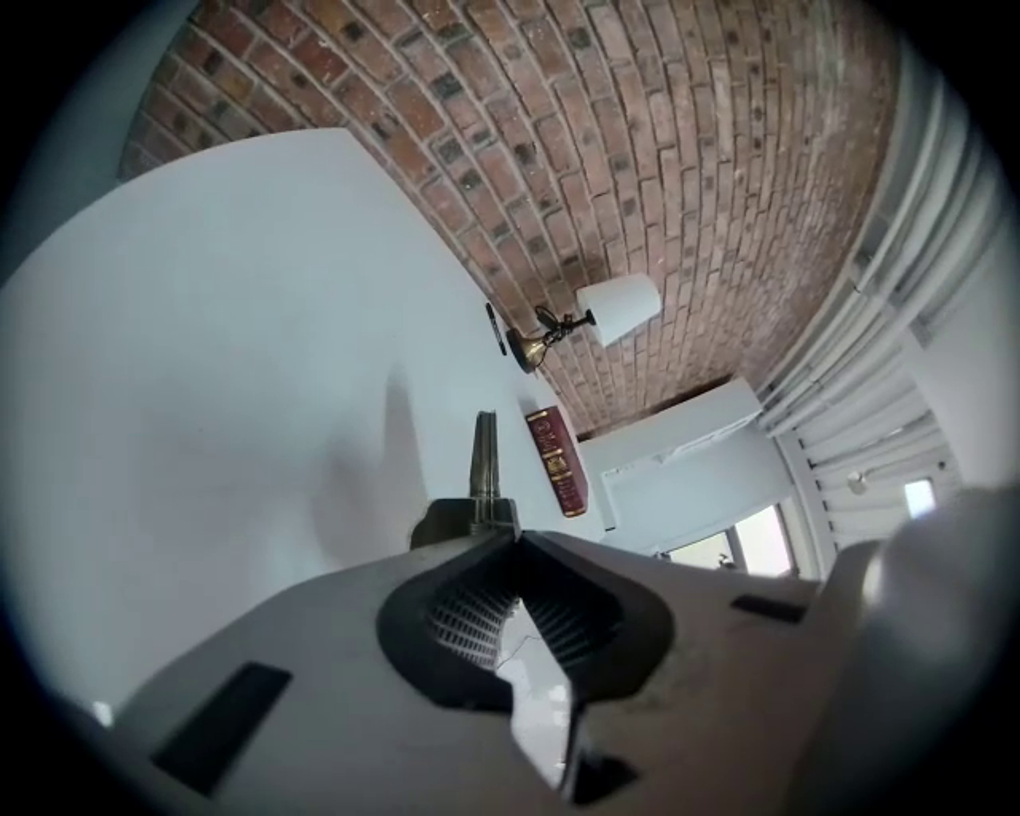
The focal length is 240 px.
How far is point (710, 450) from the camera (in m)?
2.070
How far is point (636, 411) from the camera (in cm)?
148.5
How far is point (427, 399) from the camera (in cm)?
21.7
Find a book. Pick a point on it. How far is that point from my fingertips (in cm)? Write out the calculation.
Where the fingertips would meet: at (528, 518), depth: about 11.0 cm
Book: at (557, 461), depth: about 44.4 cm
Ahead = object depth - fingertip depth = 44.4 - 11.0 = 33.4 cm
Right of the fingertips: about 7.7 cm
Down from the fingertips: about 4.6 cm
Straight-line distance = sqrt(ahead^2 + right^2 + down^2) = sqrt(33.4^2 + 7.7^2 + 4.6^2) = 34.6 cm
